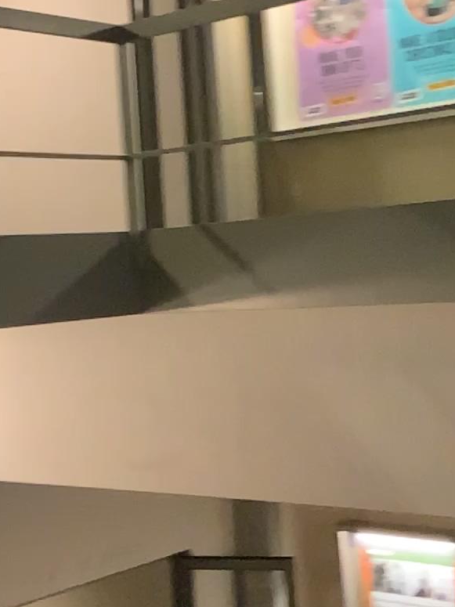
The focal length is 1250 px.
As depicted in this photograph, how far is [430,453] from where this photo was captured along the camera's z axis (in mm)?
4789

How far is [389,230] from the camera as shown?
4538mm

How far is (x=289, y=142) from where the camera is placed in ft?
15.1

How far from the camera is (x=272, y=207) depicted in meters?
4.77

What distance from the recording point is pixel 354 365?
15.9 ft

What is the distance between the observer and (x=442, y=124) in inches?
166
